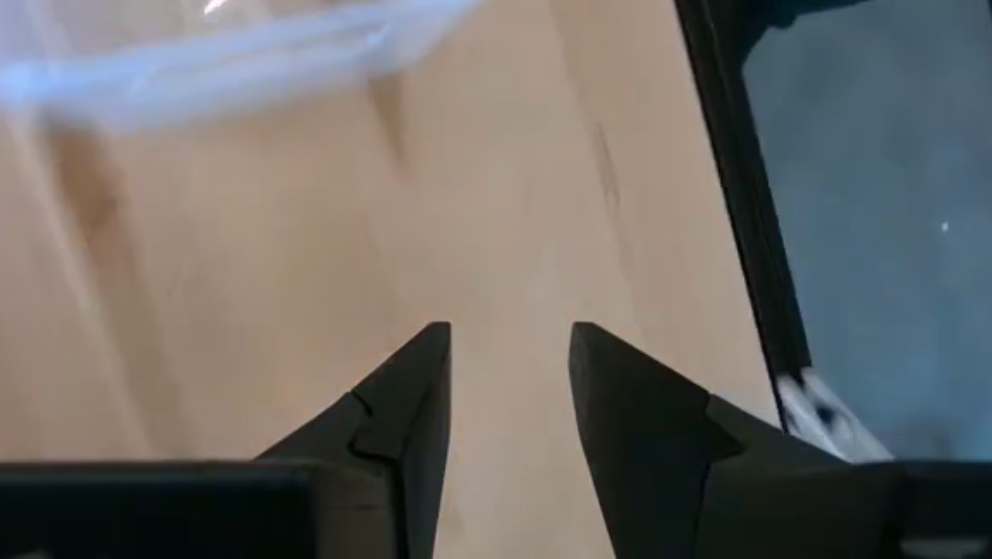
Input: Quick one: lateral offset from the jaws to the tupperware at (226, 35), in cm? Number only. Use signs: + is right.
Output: -8.9
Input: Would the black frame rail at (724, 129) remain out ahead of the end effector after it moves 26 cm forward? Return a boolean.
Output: false
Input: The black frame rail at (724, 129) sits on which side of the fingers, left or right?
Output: right
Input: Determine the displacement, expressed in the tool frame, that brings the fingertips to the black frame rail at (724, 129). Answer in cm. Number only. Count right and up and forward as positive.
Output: [8.9, 2.7, 12.6]
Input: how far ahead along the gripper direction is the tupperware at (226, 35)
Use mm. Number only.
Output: 94
